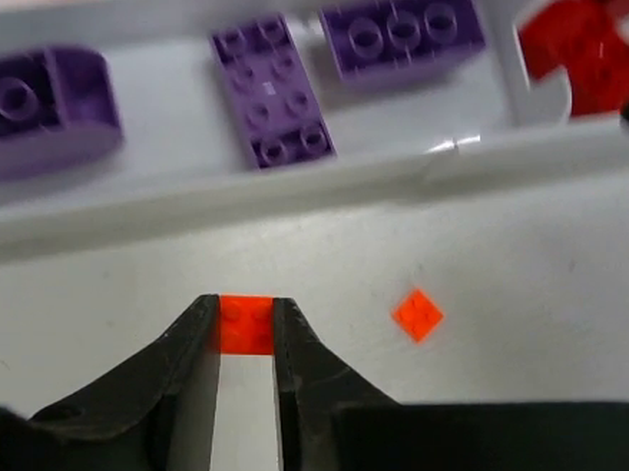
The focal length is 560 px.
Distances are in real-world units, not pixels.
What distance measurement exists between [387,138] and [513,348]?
0.350ft

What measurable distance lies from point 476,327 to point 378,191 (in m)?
0.07

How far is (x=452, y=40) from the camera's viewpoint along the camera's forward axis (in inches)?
9.30

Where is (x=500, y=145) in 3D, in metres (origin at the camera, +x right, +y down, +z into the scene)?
(0.074, -0.036, 0.229)

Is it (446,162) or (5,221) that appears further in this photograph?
(446,162)

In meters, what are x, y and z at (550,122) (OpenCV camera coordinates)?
(0.096, -0.046, 0.235)

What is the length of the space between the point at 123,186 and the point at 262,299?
0.373 feet

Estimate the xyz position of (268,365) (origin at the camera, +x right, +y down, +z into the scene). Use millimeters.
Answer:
(-19, 54, 228)

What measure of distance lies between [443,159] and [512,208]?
0.151ft

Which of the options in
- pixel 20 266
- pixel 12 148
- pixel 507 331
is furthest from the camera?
pixel 507 331

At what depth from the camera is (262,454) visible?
0.22 metres

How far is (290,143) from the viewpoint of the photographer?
0.22m

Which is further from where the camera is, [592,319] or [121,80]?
[592,319]

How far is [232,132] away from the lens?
0.24 metres

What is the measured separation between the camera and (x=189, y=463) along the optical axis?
0.288 ft

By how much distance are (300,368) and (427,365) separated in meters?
0.16

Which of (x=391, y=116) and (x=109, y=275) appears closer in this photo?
(x=109, y=275)

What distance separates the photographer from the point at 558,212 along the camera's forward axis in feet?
0.86

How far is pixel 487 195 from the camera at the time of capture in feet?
0.84

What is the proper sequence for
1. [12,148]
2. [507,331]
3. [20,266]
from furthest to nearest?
[507,331]
[20,266]
[12,148]

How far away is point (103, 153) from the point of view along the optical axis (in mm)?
211

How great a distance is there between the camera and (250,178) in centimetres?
21.4

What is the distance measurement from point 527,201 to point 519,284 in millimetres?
38
